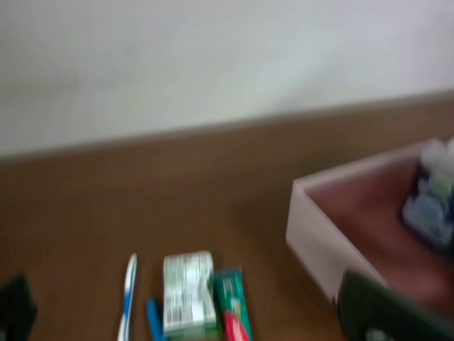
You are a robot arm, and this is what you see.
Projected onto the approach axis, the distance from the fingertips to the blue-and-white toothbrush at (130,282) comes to 201 millimeters.
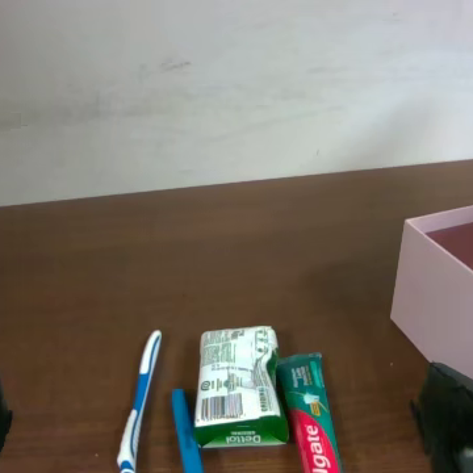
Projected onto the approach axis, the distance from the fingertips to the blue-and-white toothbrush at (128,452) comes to 102 millimeters.
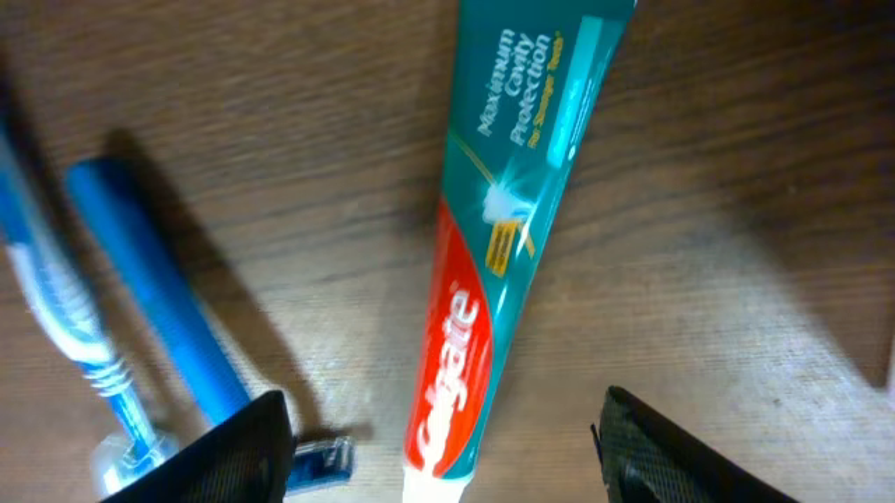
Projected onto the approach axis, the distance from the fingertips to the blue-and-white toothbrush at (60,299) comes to 38 millimeters.
